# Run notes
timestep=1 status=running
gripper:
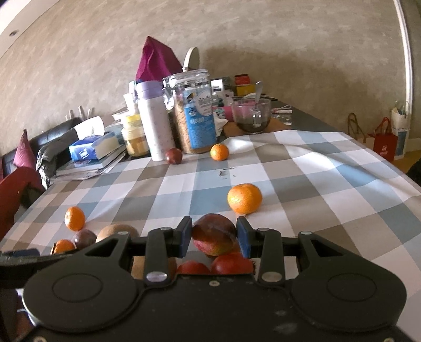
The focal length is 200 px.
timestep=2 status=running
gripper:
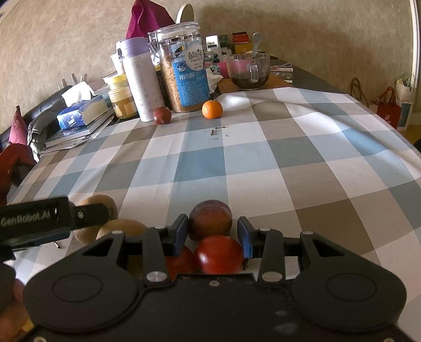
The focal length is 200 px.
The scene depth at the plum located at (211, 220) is 13 cm.
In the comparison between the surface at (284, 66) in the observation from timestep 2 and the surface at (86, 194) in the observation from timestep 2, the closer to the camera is the surface at (86, 194) in the observation from timestep 2.
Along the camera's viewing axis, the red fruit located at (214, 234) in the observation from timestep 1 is 13 cm out.
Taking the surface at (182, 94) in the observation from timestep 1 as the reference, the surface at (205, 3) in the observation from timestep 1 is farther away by 71 cm.
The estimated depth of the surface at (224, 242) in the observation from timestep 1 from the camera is 13 cm.
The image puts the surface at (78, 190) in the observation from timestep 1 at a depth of 39 cm.
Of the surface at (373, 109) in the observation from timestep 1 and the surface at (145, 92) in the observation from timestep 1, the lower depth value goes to the surface at (145, 92) in the observation from timestep 1.
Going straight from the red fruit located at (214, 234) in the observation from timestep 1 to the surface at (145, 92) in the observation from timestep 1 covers 37 cm.
